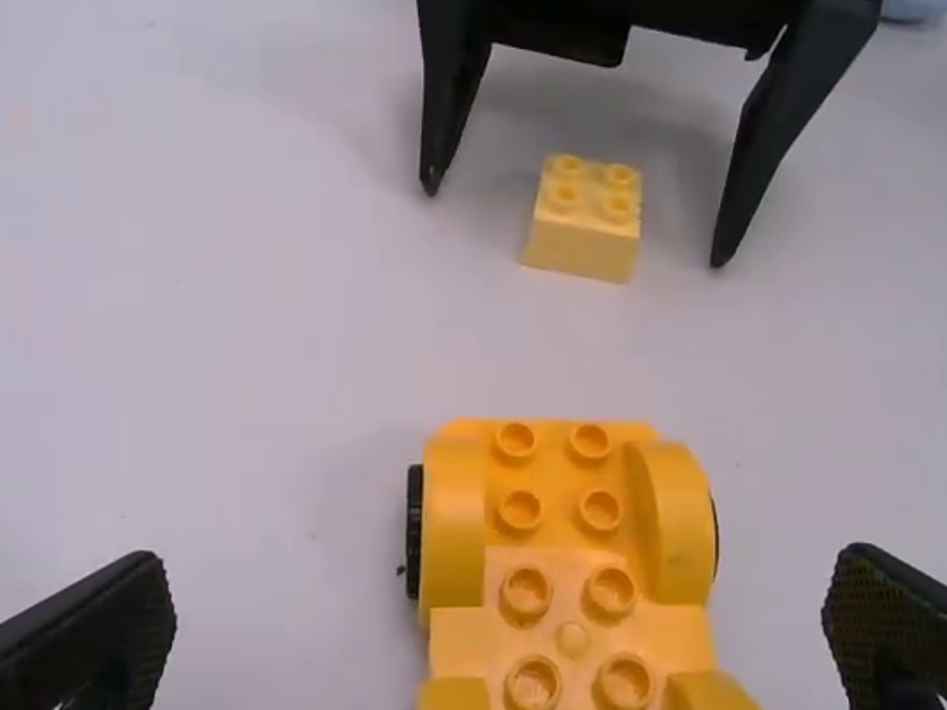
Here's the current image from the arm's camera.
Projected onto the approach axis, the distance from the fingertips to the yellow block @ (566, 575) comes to 2.7 cm.
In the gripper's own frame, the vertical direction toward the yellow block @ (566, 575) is down.
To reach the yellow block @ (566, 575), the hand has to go right.
